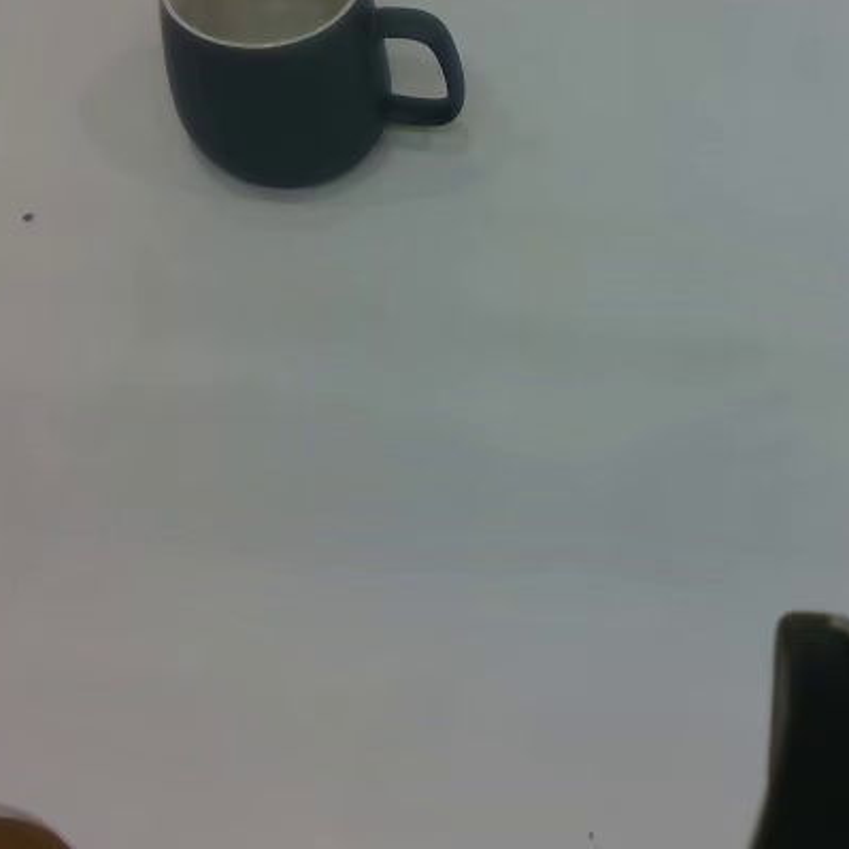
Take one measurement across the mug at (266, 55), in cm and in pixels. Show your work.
Real span ≈ 9.5 cm
Opposite edges: (174, 101), (373, 3)
Span in the image = √((373 - 174)² + (101 - 3)²) = 222 px
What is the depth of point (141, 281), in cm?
53.7
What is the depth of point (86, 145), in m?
0.572
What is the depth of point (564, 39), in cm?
62.3
